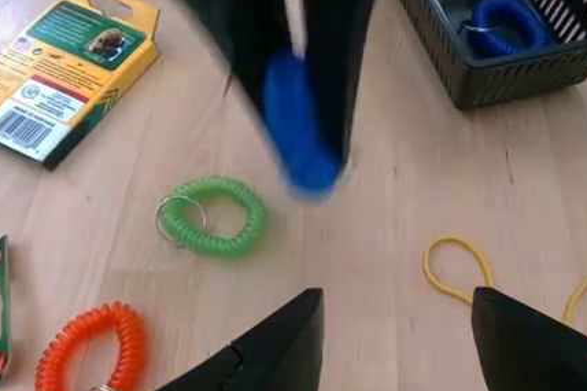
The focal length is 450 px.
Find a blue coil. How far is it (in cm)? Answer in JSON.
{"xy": [505, 8], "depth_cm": 28.8}
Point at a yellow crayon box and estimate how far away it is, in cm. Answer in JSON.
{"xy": [39, 96], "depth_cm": 24.2}
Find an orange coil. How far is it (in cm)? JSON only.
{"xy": [114, 316], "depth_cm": 19.8}
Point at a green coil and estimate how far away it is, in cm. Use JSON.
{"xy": [213, 187], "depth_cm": 23.3}
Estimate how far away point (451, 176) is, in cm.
24.7
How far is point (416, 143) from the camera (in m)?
0.255
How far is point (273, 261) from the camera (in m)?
0.220
